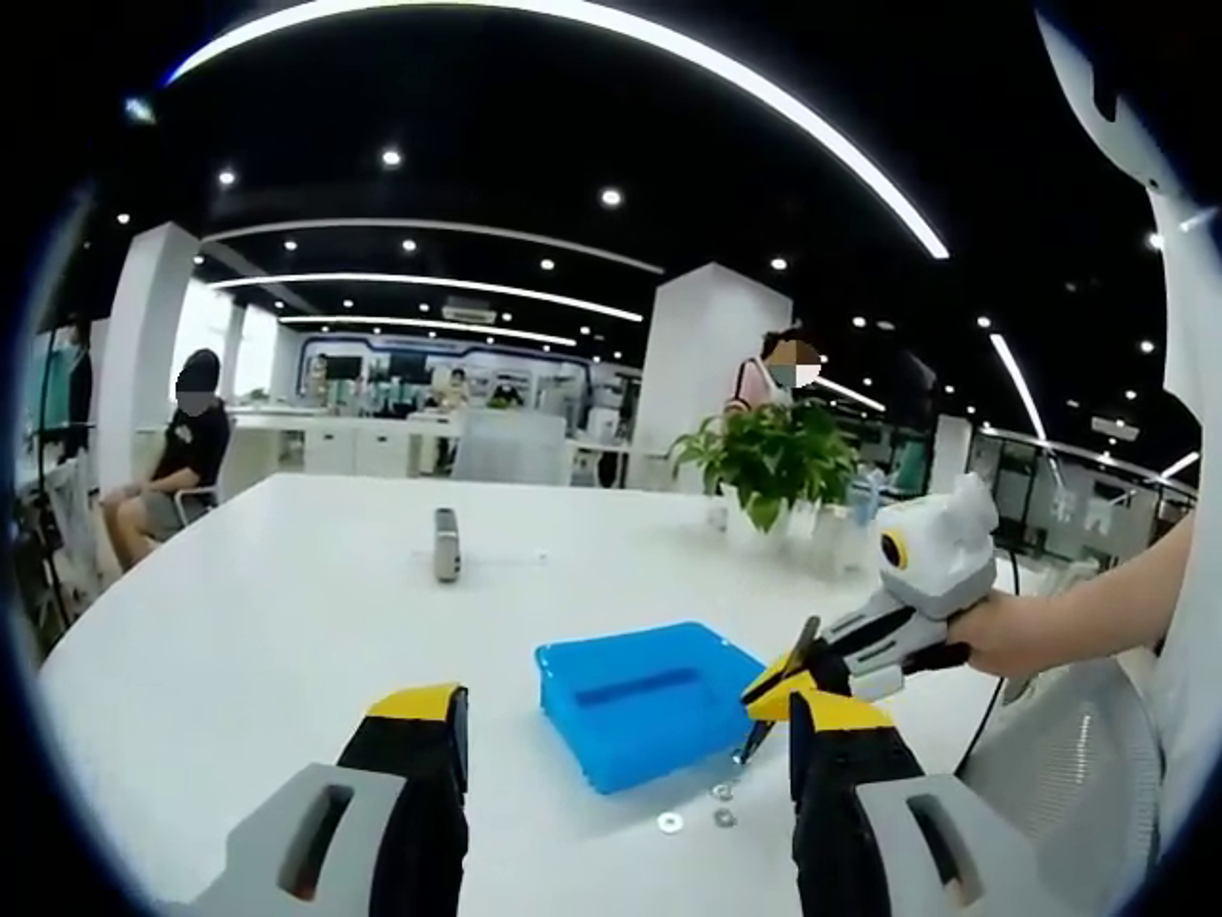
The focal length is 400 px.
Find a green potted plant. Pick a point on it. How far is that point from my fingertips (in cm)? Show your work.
Where the fingertips would meet: at (644, 684), depth ≈ 11.6 cm
Green potted plant: at (778, 457), depth ≈ 69.6 cm
Ahead = object depth - fingertip depth = 69.6 - 11.6 = 58.0 cm
Right of the fingertips ≈ 25.9 cm
Down from the fingertips ≈ -12.7 cm
Total distance = √(ahead² + right² + down²) = √(58.0² + 25.9² + (-12.7)²) = 64.8 cm
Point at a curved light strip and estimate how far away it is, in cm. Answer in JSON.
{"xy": [337, 276], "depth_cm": 334.8}
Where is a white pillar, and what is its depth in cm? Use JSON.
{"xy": [715, 316], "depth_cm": 310.6}
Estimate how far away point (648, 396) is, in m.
3.856
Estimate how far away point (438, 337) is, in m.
4.730
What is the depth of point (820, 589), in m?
0.647
